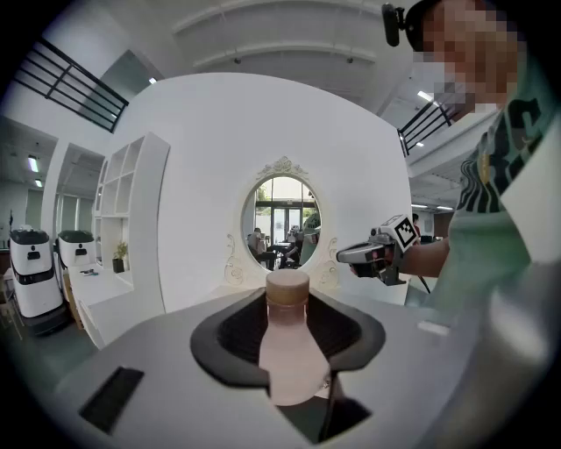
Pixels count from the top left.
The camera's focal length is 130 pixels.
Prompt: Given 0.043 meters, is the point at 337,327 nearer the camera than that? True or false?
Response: false

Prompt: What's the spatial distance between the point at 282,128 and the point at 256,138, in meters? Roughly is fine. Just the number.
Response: 0.18

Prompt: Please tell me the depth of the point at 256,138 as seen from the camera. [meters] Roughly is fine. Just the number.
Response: 0.75

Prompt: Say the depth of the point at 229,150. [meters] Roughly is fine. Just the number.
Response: 0.78

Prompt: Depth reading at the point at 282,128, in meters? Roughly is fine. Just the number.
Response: 0.74

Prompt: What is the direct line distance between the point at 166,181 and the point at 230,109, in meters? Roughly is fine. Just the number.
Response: 0.77

